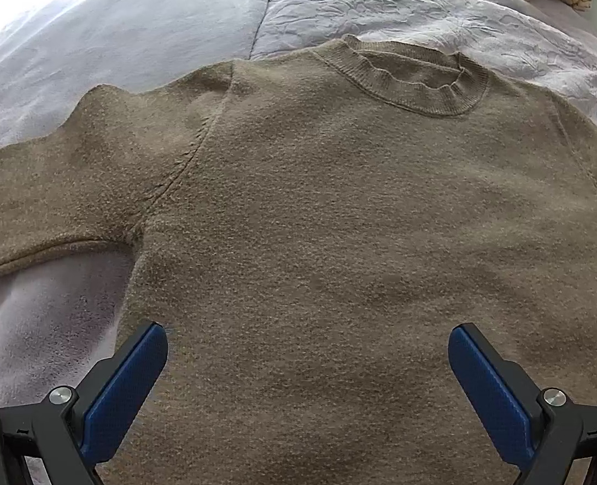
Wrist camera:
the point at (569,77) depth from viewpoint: 27.5 cm
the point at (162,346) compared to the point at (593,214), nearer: The point at (162,346)
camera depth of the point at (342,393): 15.4 cm
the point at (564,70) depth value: 28.4 cm
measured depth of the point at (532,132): 24.3 cm
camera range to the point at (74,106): 24.5 cm
